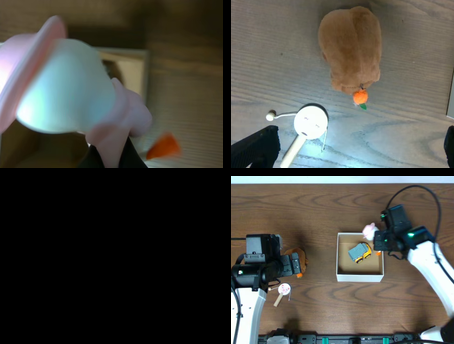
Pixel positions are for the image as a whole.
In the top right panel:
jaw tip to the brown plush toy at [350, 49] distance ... 121 millimeters
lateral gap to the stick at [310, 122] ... 76 millimeters to the left
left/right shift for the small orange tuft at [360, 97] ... 1 millimeter to the right
